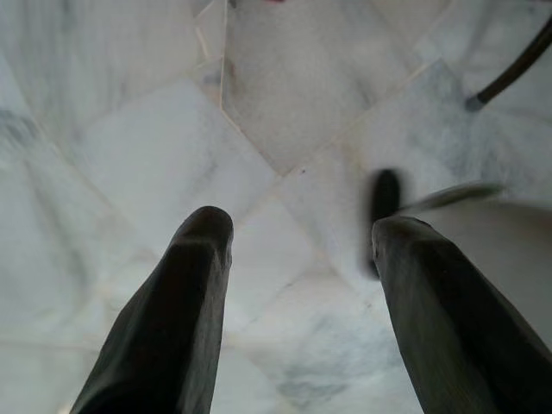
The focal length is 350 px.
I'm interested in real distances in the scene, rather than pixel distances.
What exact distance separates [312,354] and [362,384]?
106mm

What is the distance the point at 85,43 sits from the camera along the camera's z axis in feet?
2.12

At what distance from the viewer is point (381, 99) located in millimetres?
584

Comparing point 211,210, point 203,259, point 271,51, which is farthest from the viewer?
point 271,51

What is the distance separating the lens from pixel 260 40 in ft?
1.96

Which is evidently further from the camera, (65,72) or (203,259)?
(65,72)

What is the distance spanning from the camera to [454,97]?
571mm

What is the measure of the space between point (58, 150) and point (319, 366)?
25.70 inches

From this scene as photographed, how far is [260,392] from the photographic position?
0.67 m

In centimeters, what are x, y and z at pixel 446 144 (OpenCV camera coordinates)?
(27.8, -10.8, 58.0)

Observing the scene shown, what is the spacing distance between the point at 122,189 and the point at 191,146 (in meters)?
0.16

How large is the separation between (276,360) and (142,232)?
1.155 ft

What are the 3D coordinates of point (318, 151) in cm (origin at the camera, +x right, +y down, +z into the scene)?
(6.7, -10.0, 60.4)

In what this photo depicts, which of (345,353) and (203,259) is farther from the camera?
(345,353)

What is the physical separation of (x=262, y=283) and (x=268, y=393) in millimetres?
222

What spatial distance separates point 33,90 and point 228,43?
0.40m

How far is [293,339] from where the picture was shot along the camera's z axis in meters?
0.65

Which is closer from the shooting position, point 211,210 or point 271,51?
point 211,210

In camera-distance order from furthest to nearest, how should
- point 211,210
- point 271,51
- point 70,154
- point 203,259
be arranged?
point 70,154 > point 271,51 > point 211,210 > point 203,259

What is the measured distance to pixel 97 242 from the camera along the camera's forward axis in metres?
0.67

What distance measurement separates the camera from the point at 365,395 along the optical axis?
64.3cm

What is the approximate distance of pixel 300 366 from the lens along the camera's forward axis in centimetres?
65.6

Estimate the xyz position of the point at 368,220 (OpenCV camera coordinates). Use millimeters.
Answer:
(154, 20, 608)
